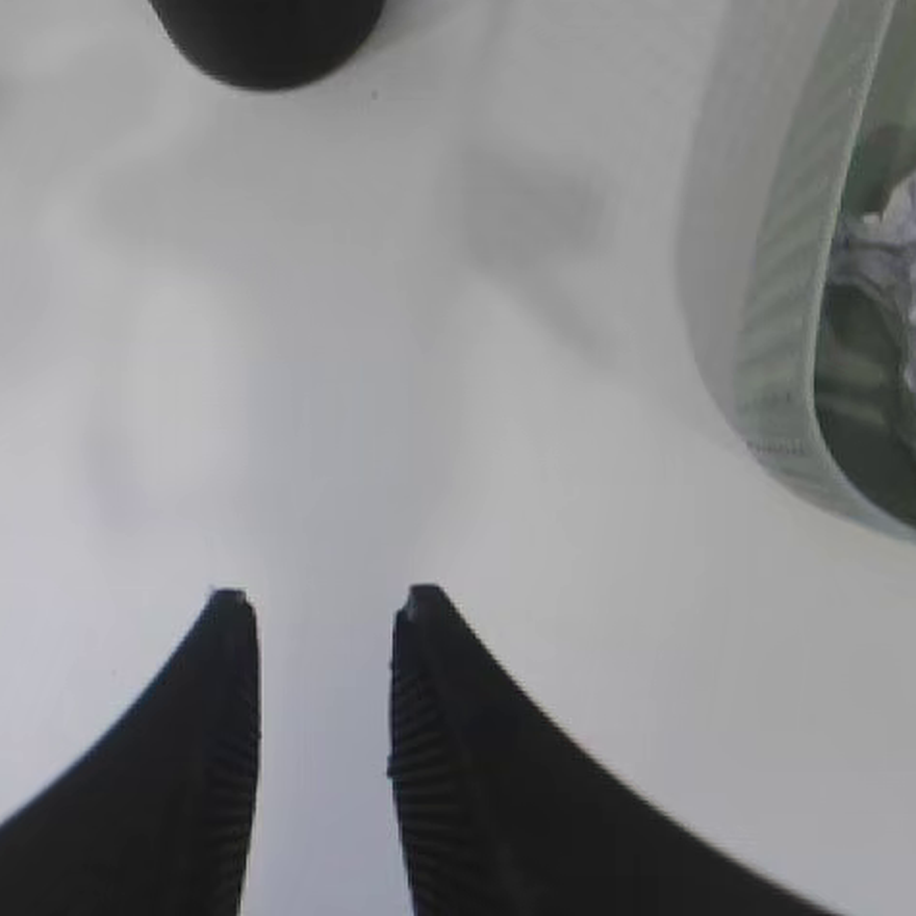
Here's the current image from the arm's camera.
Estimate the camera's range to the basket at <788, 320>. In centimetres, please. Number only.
22.5

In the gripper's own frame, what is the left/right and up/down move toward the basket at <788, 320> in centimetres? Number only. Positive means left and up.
-11.3, 0.1

